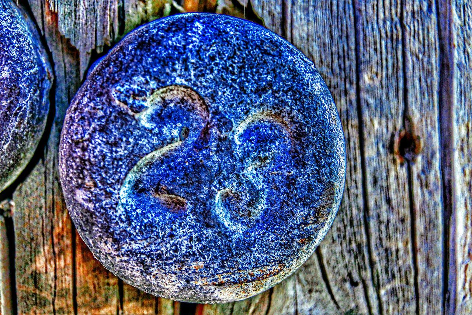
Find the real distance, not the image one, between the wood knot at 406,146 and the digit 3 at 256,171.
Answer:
8.1 cm
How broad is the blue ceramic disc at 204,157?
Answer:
11.1 cm
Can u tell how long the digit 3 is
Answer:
5.0 cm
